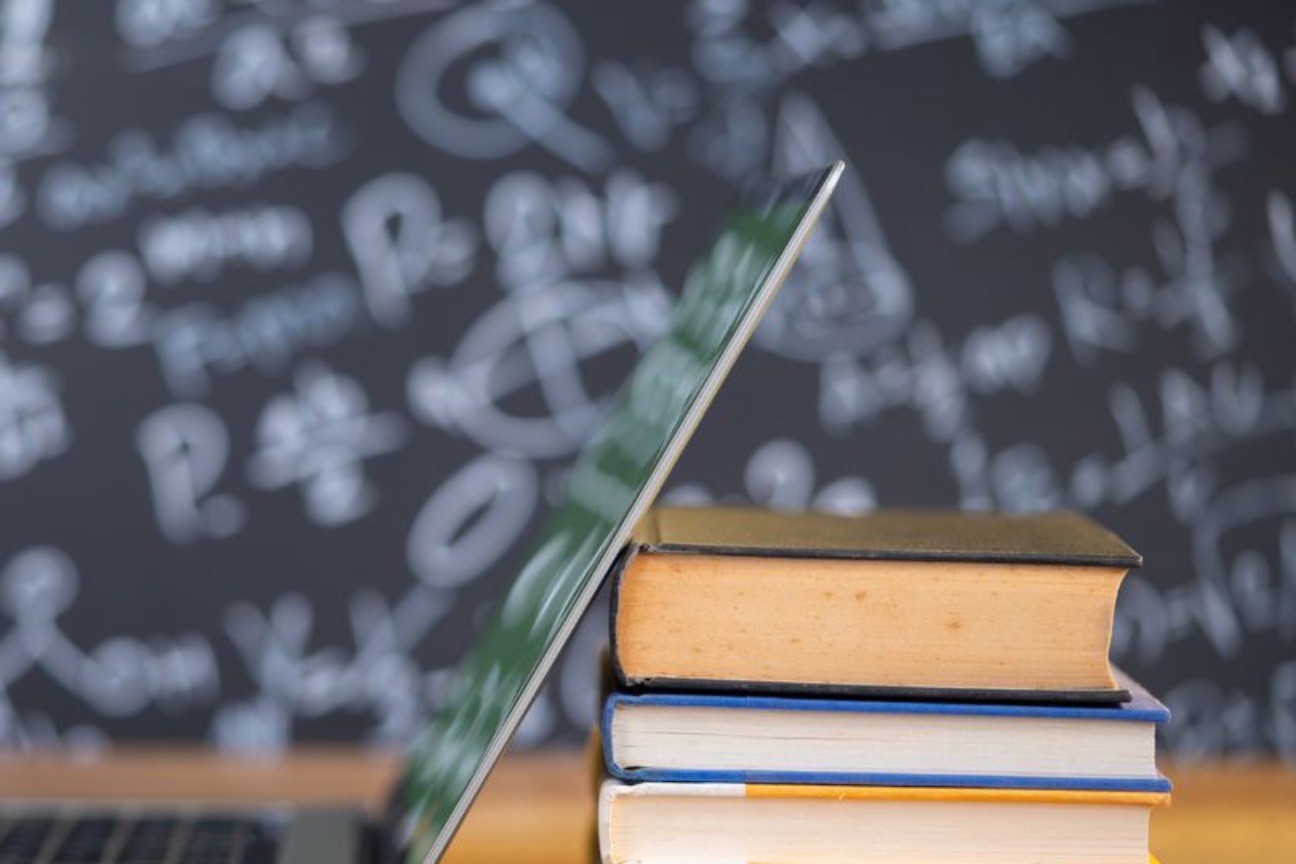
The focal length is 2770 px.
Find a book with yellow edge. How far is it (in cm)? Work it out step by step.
Position in the image: (877, 831)
Opposite edges: (597, 828), (1146, 839)
Apparent size = sqrt((1146 - 597)^2 + (839 - 828)^2) = 549 px
Real size: about 13.3 cm
Depth = focal length * real size / apparent size = 2770 * 13.3 / 549 = 67.1 cm
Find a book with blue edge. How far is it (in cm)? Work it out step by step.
Position in the image: (884, 738)
Opposite edges: (604, 735), (1152, 746)
Apparent size = sqrt((1152 - 604)^2 + (746 - 735)^2) = 548 px
Real size: about 13.3 cm
Depth = focal length * real size / apparent size = 2770 * 13.3 / 548 = 67.2 cm
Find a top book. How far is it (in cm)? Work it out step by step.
Position in the image: (872, 602)
Opposite edges: (612, 599), (1114, 607)
Apparent size = sqrt((1114 - 612)^2 + (607 - 599)^2) = 502 px
Real size: about 12.2 cm
Depth = focal length * real size / apparent size = 2770 * 12.2 / 502 = 67.3 cm
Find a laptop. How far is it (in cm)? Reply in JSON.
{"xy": [157, 844], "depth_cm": 77.6}
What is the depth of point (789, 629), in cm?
67.3
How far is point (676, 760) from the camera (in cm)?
67.3
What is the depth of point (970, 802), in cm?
67.1
